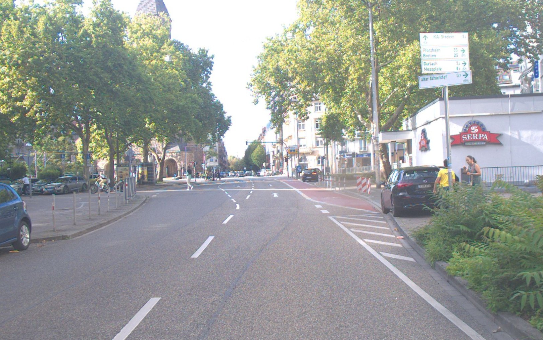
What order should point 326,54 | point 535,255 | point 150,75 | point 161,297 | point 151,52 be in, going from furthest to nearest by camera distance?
1. point 150,75
2. point 151,52
3. point 326,54
4. point 161,297
5. point 535,255

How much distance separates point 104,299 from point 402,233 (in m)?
7.93

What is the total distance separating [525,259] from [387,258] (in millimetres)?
3923

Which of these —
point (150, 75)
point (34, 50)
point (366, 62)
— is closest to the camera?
point (366, 62)

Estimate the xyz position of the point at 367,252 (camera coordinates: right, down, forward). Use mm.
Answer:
(1774, 1439, 9934)

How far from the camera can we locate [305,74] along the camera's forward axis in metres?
35.1

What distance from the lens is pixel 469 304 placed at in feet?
20.1

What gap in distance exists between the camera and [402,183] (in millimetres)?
15488

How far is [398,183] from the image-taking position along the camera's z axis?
50.7 feet

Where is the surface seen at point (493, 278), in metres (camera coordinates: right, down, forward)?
(2.34, 1.09, 5.66)

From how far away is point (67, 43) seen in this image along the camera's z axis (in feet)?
156

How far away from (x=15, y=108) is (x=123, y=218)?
30307 mm

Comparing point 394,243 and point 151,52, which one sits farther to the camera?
point 151,52

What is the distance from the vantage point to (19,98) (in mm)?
46955

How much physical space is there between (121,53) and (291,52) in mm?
20734

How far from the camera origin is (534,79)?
47.4 m

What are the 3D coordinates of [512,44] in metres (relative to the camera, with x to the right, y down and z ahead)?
(14.80, -7.34, 32.71)

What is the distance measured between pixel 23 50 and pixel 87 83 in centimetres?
574

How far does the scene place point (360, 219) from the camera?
15.9 metres

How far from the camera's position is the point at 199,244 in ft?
37.0

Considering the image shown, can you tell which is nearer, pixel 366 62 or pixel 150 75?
pixel 366 62

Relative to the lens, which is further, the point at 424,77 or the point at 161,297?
the point at 424,77

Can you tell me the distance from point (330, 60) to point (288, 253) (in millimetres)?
25398
